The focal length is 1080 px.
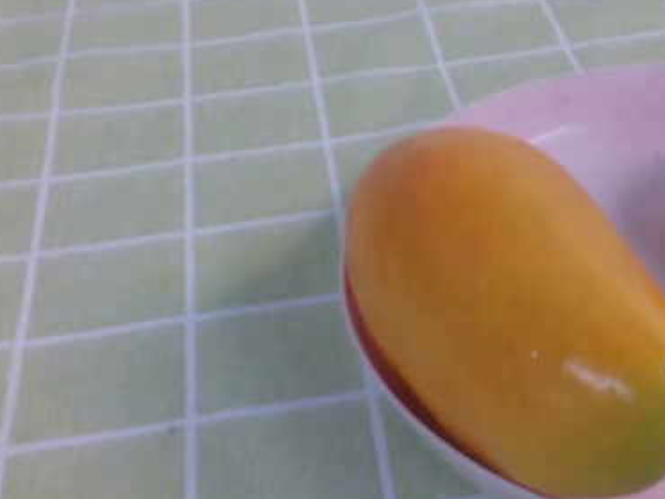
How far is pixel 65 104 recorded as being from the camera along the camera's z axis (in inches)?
16.02

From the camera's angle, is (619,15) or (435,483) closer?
(435,483)

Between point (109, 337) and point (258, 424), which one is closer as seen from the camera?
point (258, 424)

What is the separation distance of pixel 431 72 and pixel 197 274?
12.6cm

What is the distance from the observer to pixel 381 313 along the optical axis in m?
0.25

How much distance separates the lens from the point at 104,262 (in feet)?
1.10

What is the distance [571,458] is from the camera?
0.21 m

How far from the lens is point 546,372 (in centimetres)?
21.1

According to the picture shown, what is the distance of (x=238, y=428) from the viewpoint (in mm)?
278

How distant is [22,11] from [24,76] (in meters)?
0.05

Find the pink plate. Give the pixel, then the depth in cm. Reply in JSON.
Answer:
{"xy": [649, 185], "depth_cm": 32.9}

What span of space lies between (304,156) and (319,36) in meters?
0.08

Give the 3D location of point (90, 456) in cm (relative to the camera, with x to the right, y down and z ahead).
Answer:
(-6.1, 5.2, 27.7)

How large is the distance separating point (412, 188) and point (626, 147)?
12.0 cm

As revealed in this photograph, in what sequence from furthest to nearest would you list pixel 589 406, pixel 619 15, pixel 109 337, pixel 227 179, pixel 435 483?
1. pixel 619 15
2. pixel 227 179
3. pixel 109 337
4. pixel 435 483
5. pixel 589 406

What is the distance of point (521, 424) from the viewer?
215 mm

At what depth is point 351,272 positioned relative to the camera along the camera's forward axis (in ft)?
0.87

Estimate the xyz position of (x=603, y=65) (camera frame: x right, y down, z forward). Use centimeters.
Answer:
(9.8, -6.7, 38.6)
